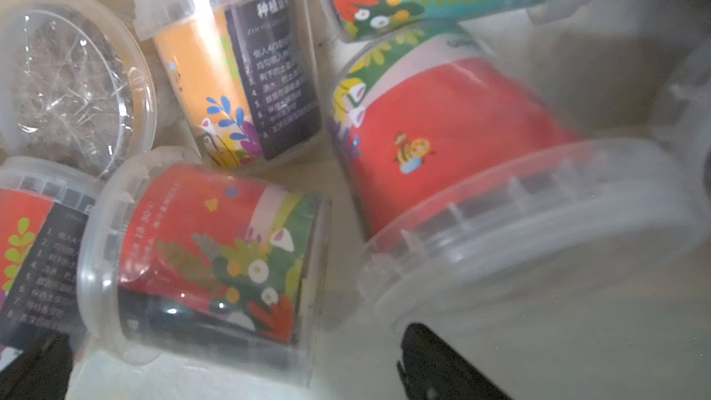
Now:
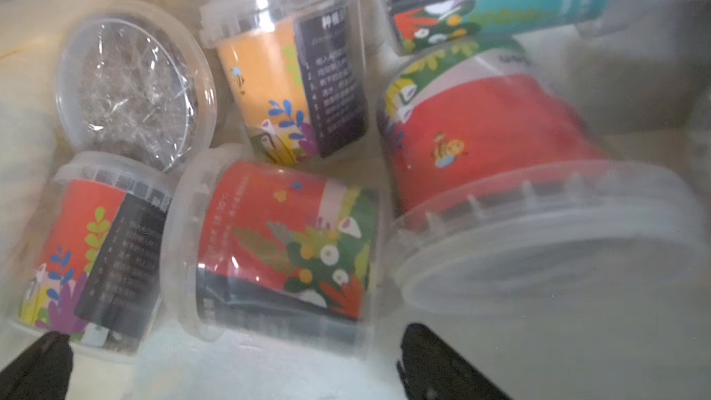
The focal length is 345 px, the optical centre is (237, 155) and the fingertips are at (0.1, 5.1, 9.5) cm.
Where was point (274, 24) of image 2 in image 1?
[207, 11]
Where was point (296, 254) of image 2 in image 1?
[222, 270]
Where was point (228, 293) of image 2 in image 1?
[150, 314]
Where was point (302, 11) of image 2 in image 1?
out of view
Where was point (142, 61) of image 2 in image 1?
[72, 56]
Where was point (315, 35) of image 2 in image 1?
[251, 24]
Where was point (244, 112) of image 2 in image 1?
[185, 111]
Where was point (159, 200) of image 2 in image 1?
[91, 209]
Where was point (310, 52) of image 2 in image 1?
[246, 42]
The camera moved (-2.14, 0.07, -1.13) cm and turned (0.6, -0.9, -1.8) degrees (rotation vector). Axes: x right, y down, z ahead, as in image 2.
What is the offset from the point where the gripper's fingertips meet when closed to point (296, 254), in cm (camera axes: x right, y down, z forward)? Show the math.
Match in image 1: (222, 270)
Lens distortion: small
With the camera's turn undone = (222, 270) rotated by (-0.6, 0.9, 1.8) degrees = (224, 274)
Parallax in x = 224 - 296 = -72 px
Pixels from centre = 224 - 237 = -13 px
Depth = (focal length × move right - pixels from centre × move ahead) / parallax = (345 × (-2.14) - (-13) × (-1.13)) / (-72) = (-738.3 - 14.69) / (-72) = -752.99 / (-72) = 10.5 cm
Right of the camera ≈ 1.8 cm
Down from the camera ≈ 2.8 cm
From the fingertips = (right, down, depth) - fingertips = (1.8, 2.8, 10.5) - (0.1, 5.1, 9.5) = (1.7, -2.3, 1.0) cm
Is that point where the fingertips would close? no
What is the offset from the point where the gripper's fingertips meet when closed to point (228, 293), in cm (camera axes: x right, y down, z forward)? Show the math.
Match in image 1: (150, 314)
Lens distortion: small
With the camera's turn undone = (150, 314) rotated by (-0.6, 0.9, 1.8) degrees = (150, 315)
Parallax in x = 150 - 228 = -78 px
Pixels from centre = 150 - 237 = -87 px
Depth = (focal length × move right - pixels from centre × move ahead) / parallax = (345 × (-2.14) - (-87) × (-1.13)) / (-78) = (-738.3 - 98.31) / (-78) = -836.61 / (-78) = 10.7 cm
Right of the camera ≈ -0.3 cm
Down from the camera ≈ 4.0 cm
From the fingertips = (right, down, depth) - fingertips = (-0.3, 4.0, 10.7) - (0.1, 5.1, 9.5) = (-0.4, -1.1, 1.2) cm
Is that point where the fingertips would close? no
